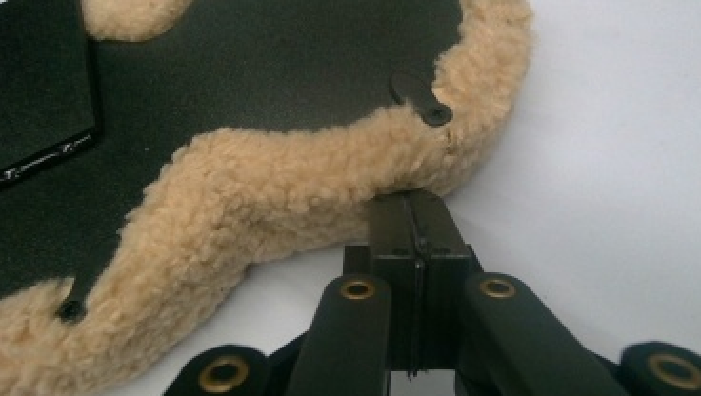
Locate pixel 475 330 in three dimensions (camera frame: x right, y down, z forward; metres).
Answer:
(0.020, 0.021, 0.065)

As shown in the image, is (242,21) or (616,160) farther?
(242,21)

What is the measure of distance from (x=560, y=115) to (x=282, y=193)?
98 mm

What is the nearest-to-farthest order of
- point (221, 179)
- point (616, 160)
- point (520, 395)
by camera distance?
point (520, 395) → point (221, 179) → point (616, 160)

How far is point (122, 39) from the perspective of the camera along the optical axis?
163mm

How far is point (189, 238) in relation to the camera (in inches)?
3.58

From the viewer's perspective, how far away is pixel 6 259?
107mm

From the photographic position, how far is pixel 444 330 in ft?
0.256

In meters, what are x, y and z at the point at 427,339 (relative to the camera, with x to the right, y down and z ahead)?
(0.015, 0.027, 0.079)

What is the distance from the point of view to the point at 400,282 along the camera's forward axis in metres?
0.076

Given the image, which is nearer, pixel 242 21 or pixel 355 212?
pixel 355 212

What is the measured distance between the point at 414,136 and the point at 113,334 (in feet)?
0.259

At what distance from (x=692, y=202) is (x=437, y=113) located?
3.21 inches

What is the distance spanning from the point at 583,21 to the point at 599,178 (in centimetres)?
7.0

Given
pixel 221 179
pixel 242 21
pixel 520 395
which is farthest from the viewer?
pixel 242 21

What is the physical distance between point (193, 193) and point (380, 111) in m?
0.051

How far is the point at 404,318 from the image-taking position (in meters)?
0.078

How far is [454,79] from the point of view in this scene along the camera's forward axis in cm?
11.1

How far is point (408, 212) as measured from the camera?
0.092 m

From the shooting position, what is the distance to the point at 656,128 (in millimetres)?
128

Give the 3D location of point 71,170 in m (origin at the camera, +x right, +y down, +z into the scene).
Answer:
(-0.082, -0.008, 0.124)

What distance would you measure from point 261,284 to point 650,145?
0.407 feet

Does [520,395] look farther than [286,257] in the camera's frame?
No
